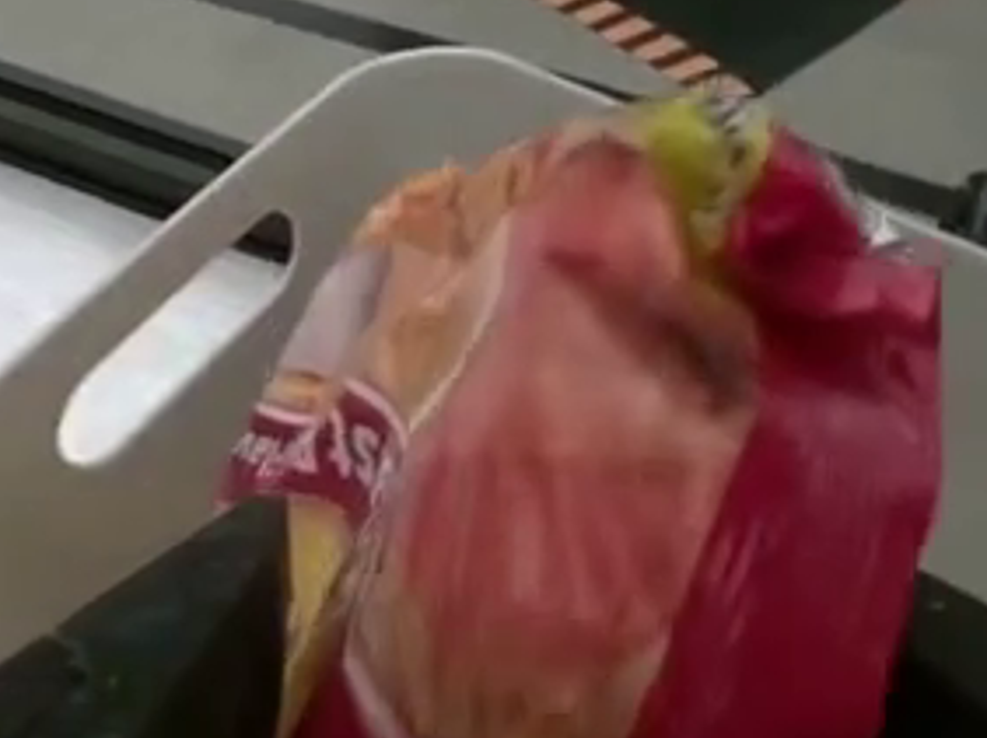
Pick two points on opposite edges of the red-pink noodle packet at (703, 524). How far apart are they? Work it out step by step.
Actual size ≈ 5.1 cm
Opposite edges: (292, 524), (929, 524)
Size in pixels = 929 - 292 = 637 px
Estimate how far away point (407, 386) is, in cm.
9.3
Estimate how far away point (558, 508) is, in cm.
7.5
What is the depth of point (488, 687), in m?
0.075
